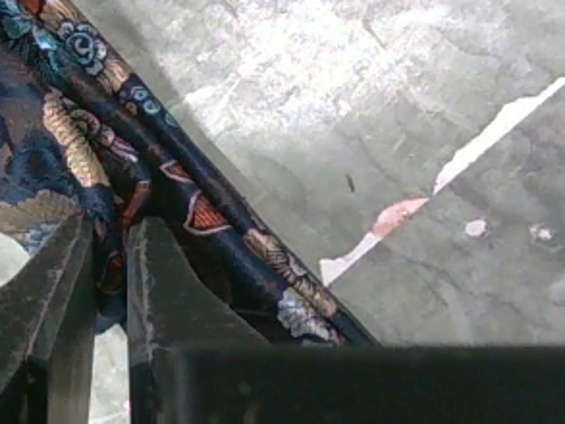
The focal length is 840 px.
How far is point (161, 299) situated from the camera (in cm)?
10.1

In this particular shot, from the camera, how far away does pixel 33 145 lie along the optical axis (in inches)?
5.53

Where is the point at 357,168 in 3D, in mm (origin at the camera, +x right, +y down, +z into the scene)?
(11, -7, 137)

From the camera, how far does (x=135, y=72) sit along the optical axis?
0.149 meters

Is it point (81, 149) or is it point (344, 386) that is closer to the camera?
point (344, 386)

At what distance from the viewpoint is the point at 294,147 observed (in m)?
0.140

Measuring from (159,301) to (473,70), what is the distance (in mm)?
57

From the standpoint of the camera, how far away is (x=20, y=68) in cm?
14.0

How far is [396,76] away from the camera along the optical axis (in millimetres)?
129

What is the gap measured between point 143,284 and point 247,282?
0.038 meters

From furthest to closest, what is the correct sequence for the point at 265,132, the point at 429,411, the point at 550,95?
the point at 265,132 > the point at 550,95 > the point at 429,411

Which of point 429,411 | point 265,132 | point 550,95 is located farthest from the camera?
point 265,132

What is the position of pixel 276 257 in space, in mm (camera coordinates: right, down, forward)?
(-1, 7, 144)

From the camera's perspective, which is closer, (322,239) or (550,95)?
(550,95)

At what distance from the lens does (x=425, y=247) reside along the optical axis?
0.136 metres

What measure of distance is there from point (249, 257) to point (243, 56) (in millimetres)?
34

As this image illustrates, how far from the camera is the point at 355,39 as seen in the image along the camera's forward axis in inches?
5.11

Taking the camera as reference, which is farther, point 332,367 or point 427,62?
point 427,62

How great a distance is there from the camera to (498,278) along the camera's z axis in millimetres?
132

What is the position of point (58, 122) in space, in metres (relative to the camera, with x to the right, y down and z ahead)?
(-0.038, -0.015, 0.139)

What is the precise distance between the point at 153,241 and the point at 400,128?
4.1 cm

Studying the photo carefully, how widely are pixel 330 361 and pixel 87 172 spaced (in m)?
0.108

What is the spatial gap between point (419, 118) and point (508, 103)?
1.3cm
